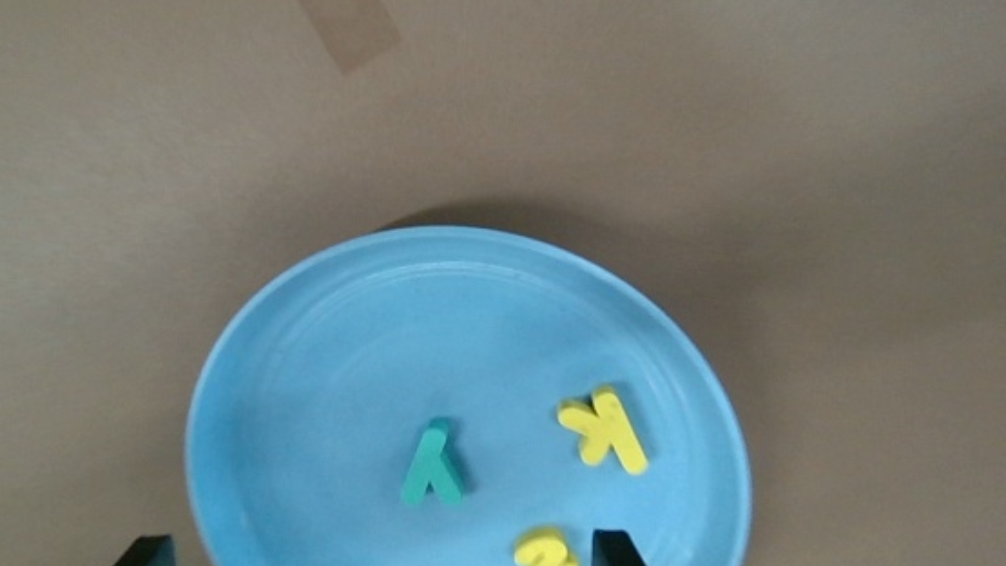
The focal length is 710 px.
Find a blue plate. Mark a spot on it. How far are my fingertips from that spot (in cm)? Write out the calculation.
Where the fingertips would meet: at (387, 545), depth ≈ 16.4 cm
Blue plate: at (403, 327), depth ≈ 25.2 cm
Forward = object depth - fingertip depth = 25.2 - 16.4 = 8.8 cm
Right of the fingertips ≈ 0.0 cm
Down from the fingertips ≈ -4.5 cm
Straight-line distance = √(forward² + right² + down²) = √(8.8² + 0.0² + (-4.5)²) = 9.9 cm
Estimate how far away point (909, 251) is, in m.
0.222
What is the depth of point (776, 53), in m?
0.212
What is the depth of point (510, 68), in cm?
22.6
